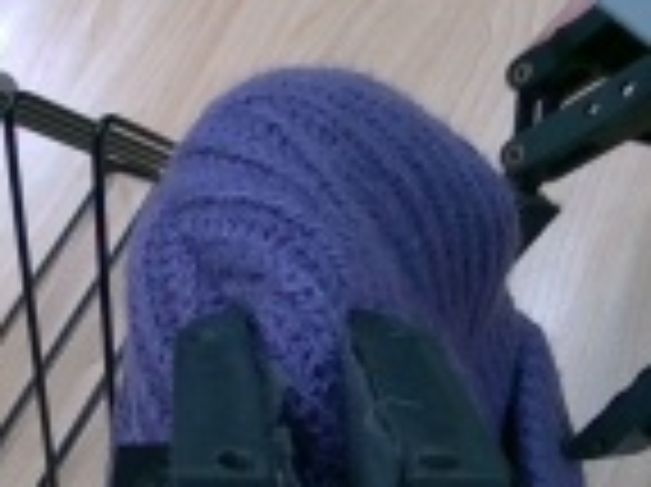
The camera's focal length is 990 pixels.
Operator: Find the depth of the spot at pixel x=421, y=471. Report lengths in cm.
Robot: 7.6
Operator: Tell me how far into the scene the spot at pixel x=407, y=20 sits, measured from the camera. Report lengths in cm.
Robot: 52.2
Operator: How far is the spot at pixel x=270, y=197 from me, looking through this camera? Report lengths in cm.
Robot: 11.4
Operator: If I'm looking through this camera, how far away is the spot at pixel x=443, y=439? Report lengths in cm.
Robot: 8.0
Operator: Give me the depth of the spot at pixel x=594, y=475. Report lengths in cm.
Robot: 37.5
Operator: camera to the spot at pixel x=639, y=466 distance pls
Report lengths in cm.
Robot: 37.5
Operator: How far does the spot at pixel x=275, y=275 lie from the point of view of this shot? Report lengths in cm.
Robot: 10.6
